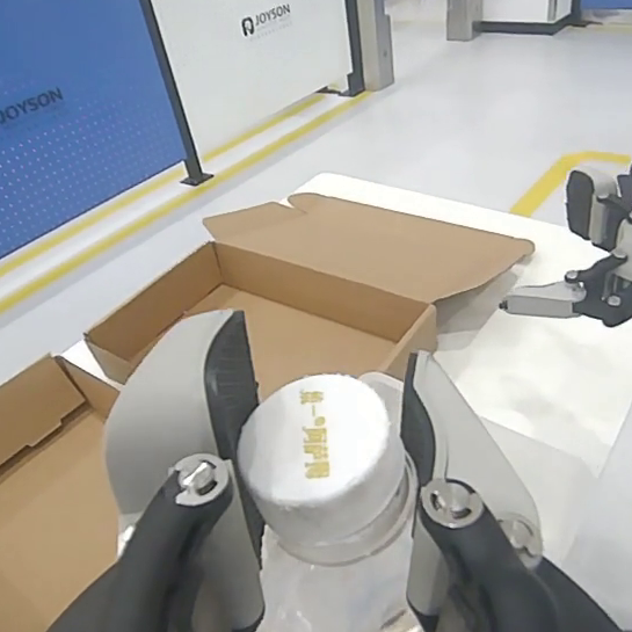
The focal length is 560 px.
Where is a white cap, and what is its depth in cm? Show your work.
Position in the image: (320, 458)
Edges: (255, 502), (398, 436)
Apparent size = sqrt((398 - 255)^2 + (502 - 436)^2) = 157 px
Real size: about 3.1 cm
Distance = focal length * real size / apparent size = 560 * 3.1 / 157 = 11.1 cm
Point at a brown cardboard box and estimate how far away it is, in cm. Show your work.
Position in the image: (335, 284)
Edges: (103, 318), (515, 262)
Apparent size = sqrt((515 - 103)^2 + (318 - 262)^2) = 416 px
Real size: about 47.9 cm
Distance = focal length * real size / apparent size = 560 * 47.9 / 416 = 64.5 cm
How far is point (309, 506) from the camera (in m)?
0.10
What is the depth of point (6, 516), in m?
0.51
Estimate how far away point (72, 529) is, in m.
0.50
